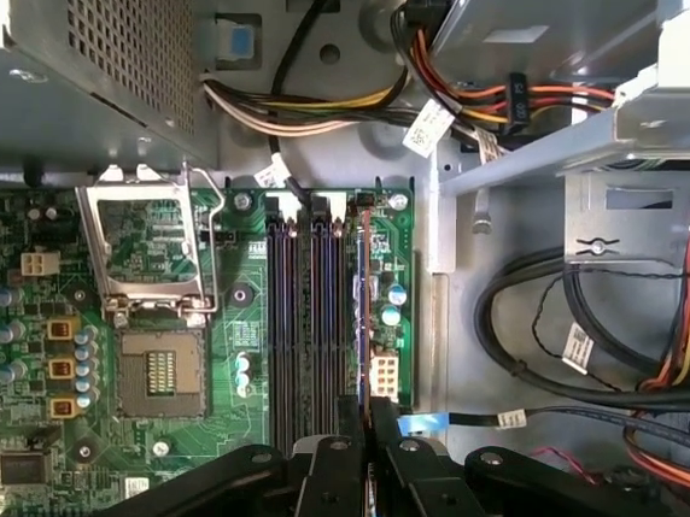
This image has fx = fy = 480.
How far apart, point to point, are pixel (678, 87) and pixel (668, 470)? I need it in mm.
~188 millimeters

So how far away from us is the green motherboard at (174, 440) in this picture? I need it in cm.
~22.3 centimeters

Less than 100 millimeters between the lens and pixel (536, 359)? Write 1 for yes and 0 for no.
0

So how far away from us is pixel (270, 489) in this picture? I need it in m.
~0.099 meters

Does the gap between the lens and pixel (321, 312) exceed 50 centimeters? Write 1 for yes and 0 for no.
0

